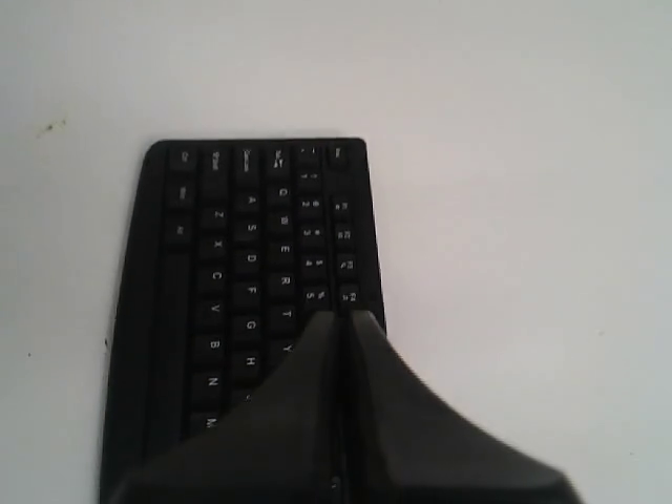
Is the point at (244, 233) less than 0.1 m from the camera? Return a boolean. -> False
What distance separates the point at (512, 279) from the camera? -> 0.333 m
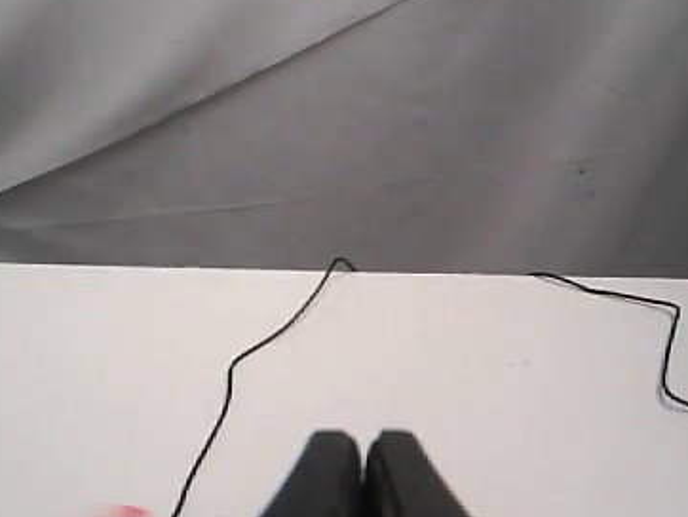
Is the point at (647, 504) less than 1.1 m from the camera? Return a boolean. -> True
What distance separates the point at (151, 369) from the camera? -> 0.614 m
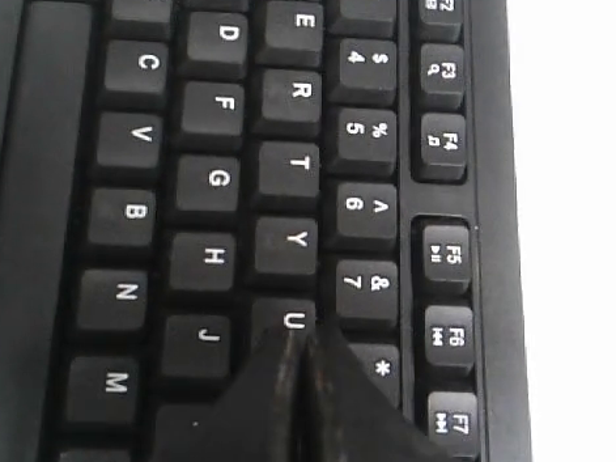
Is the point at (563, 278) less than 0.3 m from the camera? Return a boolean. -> True
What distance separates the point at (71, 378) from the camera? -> 0.139 m
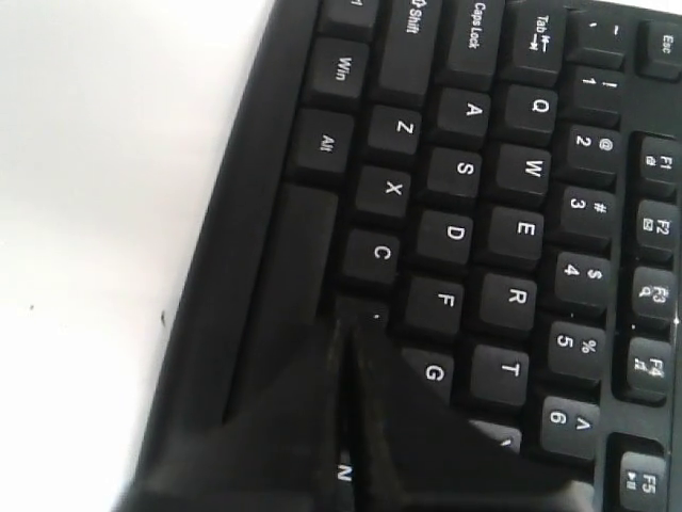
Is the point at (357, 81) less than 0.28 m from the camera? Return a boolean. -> True
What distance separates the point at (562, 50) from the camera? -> 0.161 m
